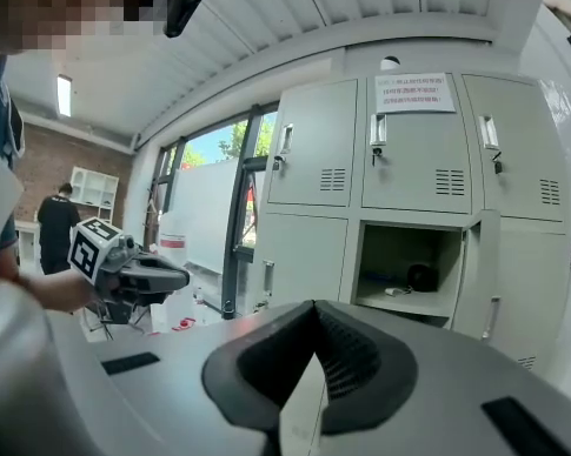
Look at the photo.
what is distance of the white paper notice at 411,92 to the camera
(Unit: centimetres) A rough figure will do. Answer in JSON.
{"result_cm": 33}
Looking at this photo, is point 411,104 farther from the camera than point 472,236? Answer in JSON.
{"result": true}
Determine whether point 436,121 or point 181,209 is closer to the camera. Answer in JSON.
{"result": "point 436,121"}
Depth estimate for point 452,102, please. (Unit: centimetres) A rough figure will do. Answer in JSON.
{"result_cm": 27}
